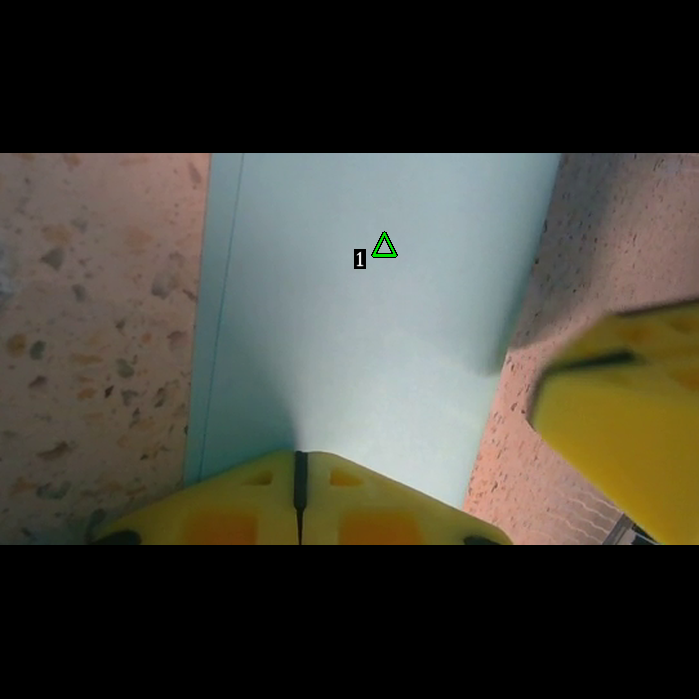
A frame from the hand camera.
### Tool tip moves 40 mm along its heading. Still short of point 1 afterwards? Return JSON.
{"estimate": false}

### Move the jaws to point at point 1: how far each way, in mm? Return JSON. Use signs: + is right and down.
{"right_mm": 15, "down_mm": -38}

